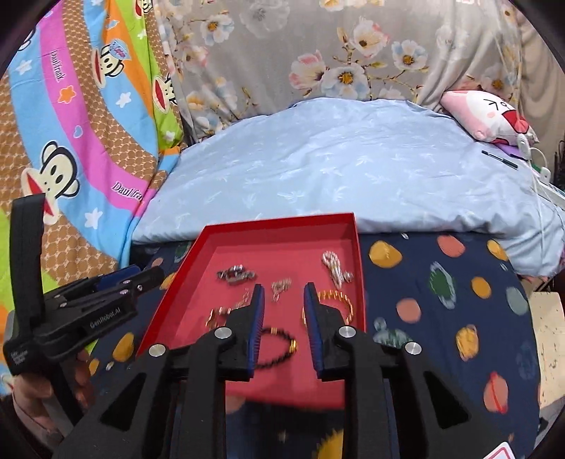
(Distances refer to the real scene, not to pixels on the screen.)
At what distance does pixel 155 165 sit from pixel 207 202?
0.35m

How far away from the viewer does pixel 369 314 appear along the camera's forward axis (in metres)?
0.23

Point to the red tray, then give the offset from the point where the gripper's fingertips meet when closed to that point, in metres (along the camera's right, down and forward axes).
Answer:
(198,247), offset (-0.137, -0.021, 0.201)

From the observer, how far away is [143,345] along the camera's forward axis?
0.644ft

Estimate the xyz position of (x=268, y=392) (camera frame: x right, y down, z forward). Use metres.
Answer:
(-0.016, 0.158, 0.182)

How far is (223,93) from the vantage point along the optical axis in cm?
87.6

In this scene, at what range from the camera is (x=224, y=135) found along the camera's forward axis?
863mm

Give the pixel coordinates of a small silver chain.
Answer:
[280,285]

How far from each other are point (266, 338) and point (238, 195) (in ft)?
0.96

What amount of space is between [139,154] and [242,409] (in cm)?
74.5

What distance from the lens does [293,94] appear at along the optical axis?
0.86 meters

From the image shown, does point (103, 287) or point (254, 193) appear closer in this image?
point (103, 287)

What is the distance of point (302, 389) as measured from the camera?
17.9 centimetres

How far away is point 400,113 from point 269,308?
2.985 ft

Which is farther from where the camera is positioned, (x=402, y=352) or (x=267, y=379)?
(x=267, y=379)

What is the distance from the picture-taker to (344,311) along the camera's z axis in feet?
0.77

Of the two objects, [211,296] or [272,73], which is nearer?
[211,296]

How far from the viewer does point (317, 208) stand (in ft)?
1.14

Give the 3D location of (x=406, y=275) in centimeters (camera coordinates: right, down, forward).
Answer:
(15.9, 4.8, 24.8)

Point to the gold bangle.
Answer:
(351, 308)
